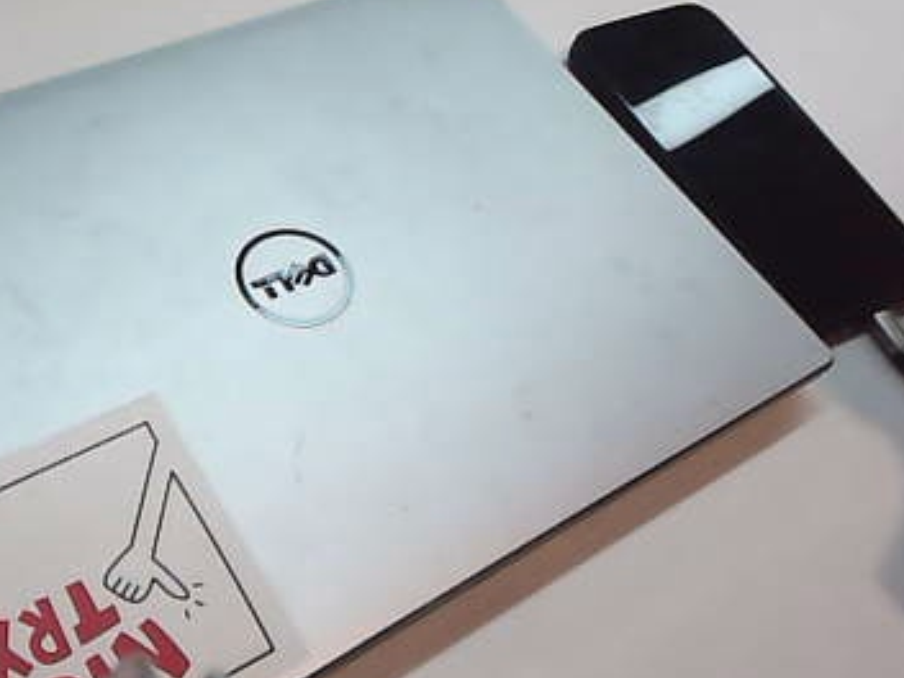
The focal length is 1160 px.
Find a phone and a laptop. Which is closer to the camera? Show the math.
Phone: at (671, 75), depth ≈ 50.3 cm
Laptop: at (193, 353), depth ≈ 36.7 cm
Comparison: 36.7 < 50.3
Answer: laptop
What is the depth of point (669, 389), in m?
0.393
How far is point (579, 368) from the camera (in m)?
0.391
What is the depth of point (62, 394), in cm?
35.0
